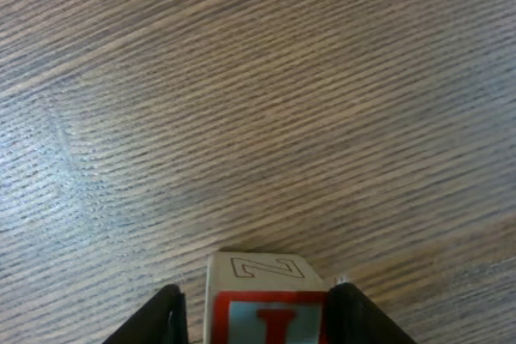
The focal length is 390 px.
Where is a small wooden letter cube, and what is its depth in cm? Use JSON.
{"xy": [265, 291], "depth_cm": 8.6}
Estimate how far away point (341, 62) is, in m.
0.121
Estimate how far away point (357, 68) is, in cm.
12.2
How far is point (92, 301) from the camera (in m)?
0.126
